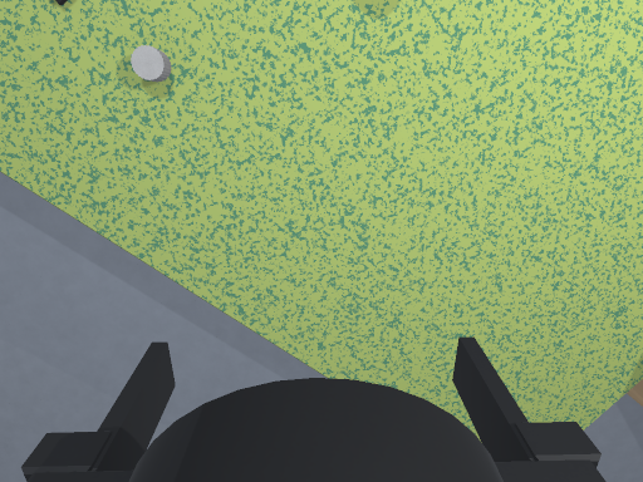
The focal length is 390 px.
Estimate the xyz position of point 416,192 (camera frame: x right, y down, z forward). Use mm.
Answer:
(103, -53, 425)

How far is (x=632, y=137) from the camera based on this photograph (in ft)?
1.386

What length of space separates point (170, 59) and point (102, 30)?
0.063 metres

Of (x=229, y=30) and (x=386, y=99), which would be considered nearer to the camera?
(x=229, y=30)

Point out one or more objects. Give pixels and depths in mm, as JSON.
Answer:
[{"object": "cap", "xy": [151, 63], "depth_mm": 349}]

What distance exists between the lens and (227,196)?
0.412 metres

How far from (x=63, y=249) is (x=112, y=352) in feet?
1.419

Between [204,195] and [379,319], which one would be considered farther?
[379,319]

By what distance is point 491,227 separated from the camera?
444mm

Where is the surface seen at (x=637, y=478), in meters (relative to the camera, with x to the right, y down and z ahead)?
(1.544, 1.164, 1.909)

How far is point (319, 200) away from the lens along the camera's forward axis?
420 mm

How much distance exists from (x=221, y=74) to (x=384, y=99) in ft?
0.531

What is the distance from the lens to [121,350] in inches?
59.12

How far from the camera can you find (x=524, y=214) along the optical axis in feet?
1.448

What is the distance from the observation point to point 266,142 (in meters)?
0.398

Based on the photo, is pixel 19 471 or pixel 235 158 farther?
pixel 19 471

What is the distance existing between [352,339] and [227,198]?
0.732 feet

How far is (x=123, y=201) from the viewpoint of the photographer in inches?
16.00
